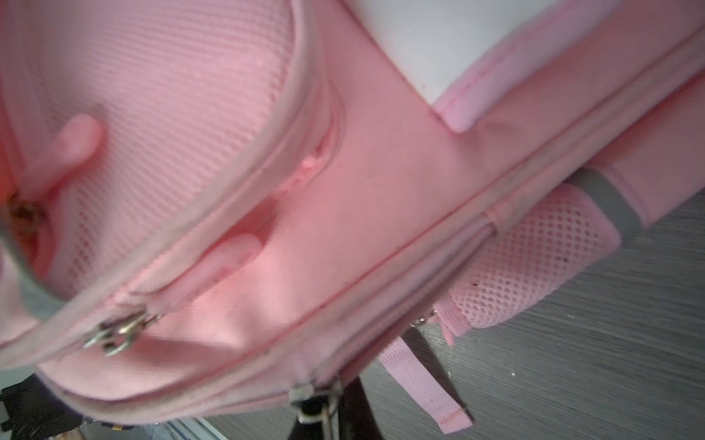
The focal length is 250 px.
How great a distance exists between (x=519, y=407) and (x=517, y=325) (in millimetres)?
56

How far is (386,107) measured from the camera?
0.070 meters

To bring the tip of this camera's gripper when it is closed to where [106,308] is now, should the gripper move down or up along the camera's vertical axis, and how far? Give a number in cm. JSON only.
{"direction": "up", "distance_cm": 3.0}

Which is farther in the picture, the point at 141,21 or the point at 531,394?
the point at 531,394

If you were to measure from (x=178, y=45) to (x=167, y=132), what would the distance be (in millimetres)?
21

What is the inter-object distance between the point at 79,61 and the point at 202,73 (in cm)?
4.2

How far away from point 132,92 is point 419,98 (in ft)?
0.257

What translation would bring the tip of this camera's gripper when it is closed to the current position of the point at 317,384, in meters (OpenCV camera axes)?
(-0.006, -0.002, -0.015)

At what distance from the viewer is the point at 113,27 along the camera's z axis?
6.8 cm

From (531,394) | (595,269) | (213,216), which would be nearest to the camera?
(213,216)

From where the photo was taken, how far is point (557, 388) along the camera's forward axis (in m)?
0.159

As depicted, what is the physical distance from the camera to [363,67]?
0.071 meters

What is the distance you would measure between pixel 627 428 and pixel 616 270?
0.089 metres

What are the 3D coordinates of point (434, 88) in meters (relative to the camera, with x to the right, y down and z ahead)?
(0.027, -0.035, 0.070)

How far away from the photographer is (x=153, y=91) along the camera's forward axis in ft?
0.208

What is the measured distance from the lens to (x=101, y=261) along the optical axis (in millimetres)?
64

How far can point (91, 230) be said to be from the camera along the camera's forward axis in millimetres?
64

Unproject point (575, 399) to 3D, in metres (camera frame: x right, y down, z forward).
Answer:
(0.150, 0.106, 0.156)

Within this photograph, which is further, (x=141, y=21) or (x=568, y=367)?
(x=568, y=367)

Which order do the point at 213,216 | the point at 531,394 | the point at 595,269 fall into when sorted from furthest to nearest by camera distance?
1. the point at 531,394
2. the point at 595,269
3. the point at 213,216

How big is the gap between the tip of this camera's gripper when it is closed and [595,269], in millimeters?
161

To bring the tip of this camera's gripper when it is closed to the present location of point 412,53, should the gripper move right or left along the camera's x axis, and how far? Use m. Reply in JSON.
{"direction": "right", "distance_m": 0.022}

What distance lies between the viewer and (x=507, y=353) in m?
0.171

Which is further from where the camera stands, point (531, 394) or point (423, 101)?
point (531, 394)

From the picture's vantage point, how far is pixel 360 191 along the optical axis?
68mm

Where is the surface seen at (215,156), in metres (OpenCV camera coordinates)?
(-0.029, -0.014, 0.058)
